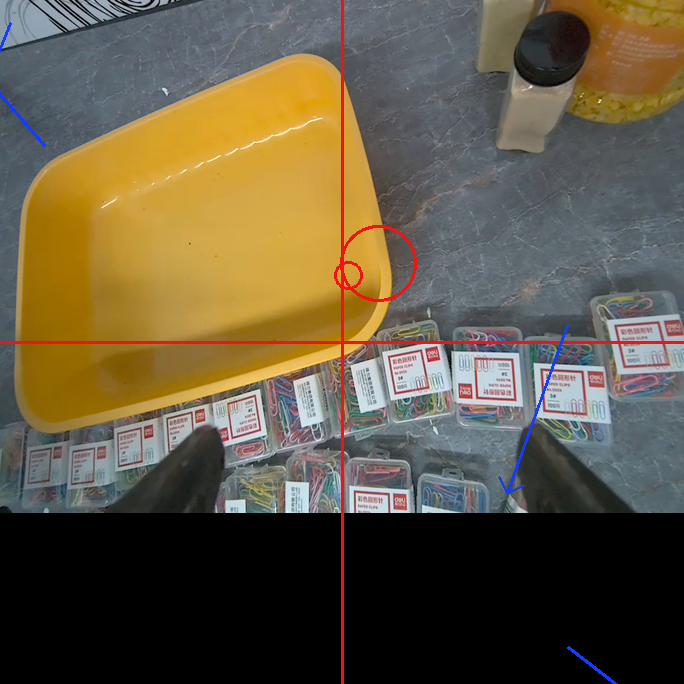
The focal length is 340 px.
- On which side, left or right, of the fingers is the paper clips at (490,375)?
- right
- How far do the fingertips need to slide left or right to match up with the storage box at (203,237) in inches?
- 7.1 inches left
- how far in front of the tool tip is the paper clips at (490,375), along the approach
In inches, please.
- 5.1 inches
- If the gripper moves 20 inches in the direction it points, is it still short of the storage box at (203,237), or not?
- no
